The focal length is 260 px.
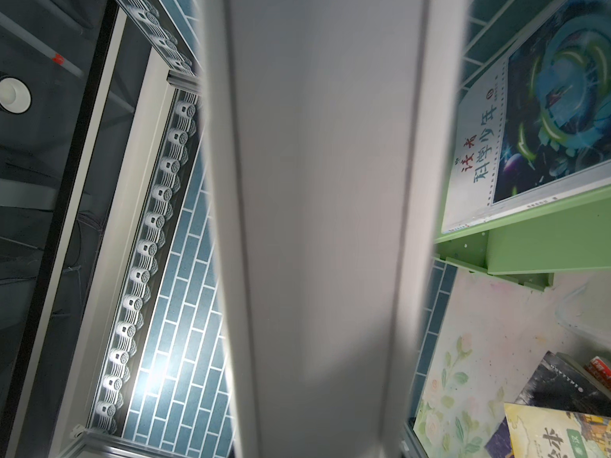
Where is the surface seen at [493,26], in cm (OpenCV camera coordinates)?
(24.8, -24.8, 35.1)

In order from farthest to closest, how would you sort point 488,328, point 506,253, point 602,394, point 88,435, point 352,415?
point 88,435
point 488,328
point 506,253
point 602,394
point 352,415

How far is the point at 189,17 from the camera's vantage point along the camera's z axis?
0.51 m

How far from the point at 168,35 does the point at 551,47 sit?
67.0cm

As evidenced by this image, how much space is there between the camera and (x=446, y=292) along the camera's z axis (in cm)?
77.1

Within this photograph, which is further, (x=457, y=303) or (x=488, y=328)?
(x=457, y=303)

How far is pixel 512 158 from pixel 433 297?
0.61 metres

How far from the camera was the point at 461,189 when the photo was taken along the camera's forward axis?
32.4 centimetres

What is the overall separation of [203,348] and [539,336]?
809 millimetres

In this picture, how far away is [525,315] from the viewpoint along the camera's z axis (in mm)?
496

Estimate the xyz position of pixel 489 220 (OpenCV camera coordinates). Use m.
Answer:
(0.187, -0.007, 0.264)

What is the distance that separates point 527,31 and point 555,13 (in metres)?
0.03

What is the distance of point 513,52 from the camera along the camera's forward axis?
29.4cm

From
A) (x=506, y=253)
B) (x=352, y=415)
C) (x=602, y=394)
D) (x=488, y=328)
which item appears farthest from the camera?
(x=488, y=328)

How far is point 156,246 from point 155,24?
511mm

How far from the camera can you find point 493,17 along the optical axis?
0.34 metres

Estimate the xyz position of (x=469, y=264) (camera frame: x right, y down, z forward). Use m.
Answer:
(0.292, 0.060, 0.464)

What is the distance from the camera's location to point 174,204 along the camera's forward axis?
0.78m

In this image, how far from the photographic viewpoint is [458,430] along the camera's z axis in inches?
22.54

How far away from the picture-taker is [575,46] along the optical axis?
221mm

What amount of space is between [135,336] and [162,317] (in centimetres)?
9.5

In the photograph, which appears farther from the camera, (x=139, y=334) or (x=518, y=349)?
(x=139, y=334)

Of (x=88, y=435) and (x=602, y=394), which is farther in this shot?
(x=88, y=435)
